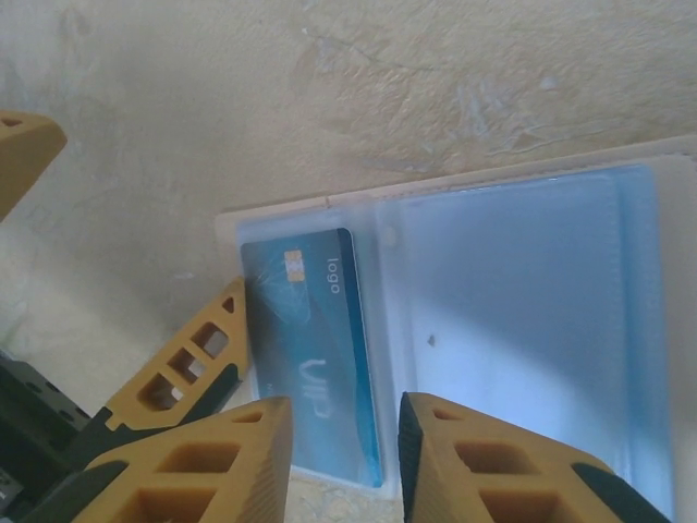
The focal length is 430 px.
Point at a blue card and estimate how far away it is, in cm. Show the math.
Pixel: (303, 300)
Opposite edges: (294, 236), (324, 474)
Size in the image = sqrt((324 - 294)**2 + (474 - 236)**2) = 240 px
Real size ~ 8.6 cm
Distance from the camera = focal length * real size / size in the image = 430 * 8.6 / 240 = 15.4 cm
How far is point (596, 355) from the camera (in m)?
0.107
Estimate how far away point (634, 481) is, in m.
0.107
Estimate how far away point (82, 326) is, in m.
0.275
